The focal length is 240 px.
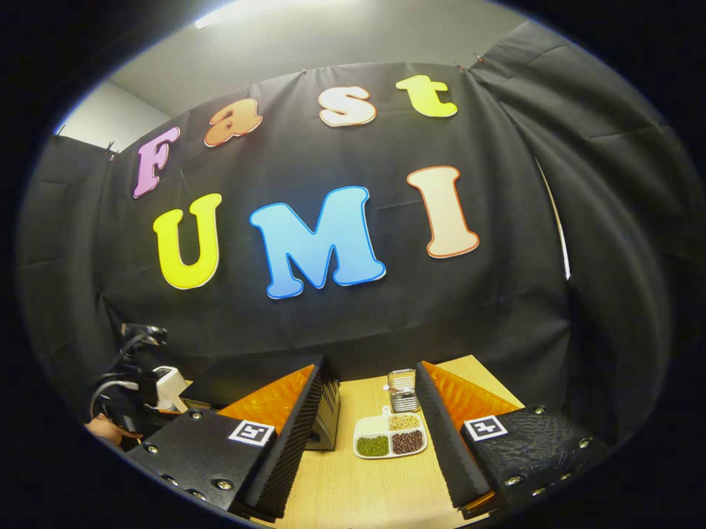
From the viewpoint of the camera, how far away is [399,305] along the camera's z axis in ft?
2.189

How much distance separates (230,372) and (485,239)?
2.813 feet

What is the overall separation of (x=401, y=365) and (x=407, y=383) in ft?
0.539

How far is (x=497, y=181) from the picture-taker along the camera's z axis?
66.1 centimetres

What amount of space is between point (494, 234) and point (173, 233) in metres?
1.082

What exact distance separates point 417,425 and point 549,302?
671 millimetres

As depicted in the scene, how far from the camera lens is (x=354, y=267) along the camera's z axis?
662mm

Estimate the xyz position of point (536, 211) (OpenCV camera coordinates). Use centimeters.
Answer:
(65.4, -22.4, 63.7)

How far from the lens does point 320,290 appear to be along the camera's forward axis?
26.29 inches

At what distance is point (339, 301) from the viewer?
0.668 meters

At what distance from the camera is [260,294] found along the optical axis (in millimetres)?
669

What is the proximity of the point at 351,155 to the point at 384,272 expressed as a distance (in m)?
0.426

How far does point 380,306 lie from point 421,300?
0.398 ft

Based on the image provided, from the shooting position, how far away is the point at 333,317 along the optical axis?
66.9 cm

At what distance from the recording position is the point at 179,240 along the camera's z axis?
0.647m

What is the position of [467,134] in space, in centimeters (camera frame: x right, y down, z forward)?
(41.4, -55.3, 67.1)

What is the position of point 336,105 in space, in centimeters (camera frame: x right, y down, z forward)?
(-6.9, -66.8, 68.4)

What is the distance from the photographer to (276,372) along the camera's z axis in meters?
0.470
